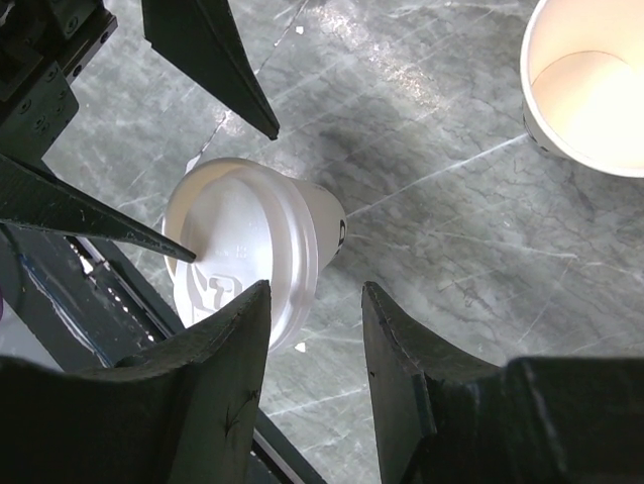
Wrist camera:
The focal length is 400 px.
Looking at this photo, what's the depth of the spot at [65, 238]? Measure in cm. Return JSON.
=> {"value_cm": 40.2}
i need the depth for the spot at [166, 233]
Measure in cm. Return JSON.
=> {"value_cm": 20.8}
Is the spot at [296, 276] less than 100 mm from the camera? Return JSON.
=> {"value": false}
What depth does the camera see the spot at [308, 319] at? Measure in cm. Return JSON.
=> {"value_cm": 32.0}
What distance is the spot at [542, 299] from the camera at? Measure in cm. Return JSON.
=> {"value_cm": 25.8}
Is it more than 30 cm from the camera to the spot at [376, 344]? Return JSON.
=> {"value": false}
